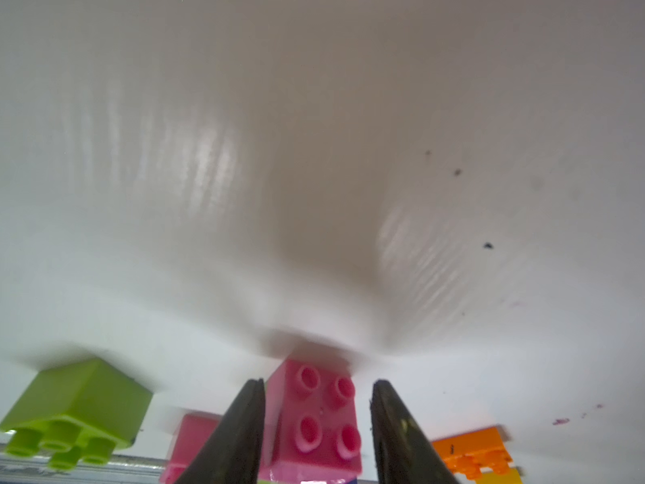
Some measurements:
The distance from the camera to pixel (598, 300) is 8.8 centimetres.
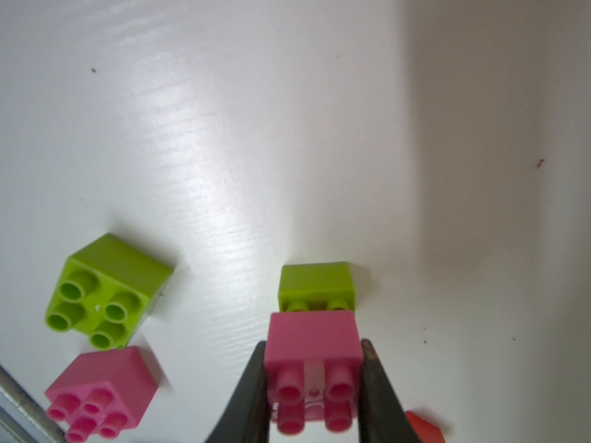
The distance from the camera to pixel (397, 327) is 13.7 centimetres.
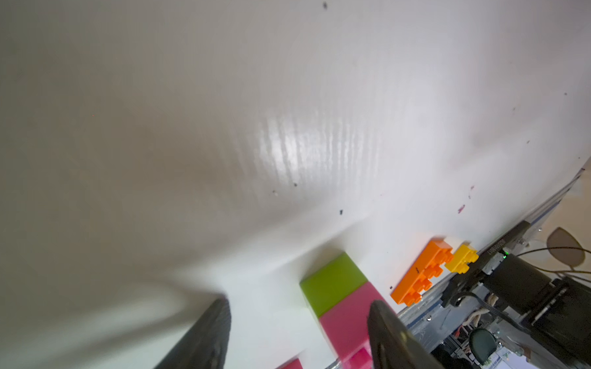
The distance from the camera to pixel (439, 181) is 13.0 centimetres.
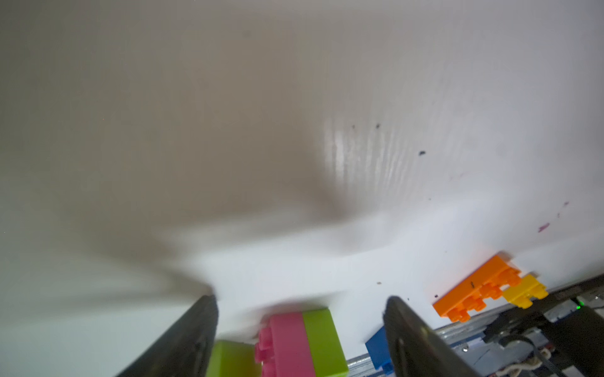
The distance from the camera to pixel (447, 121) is 7.1 centimetres.
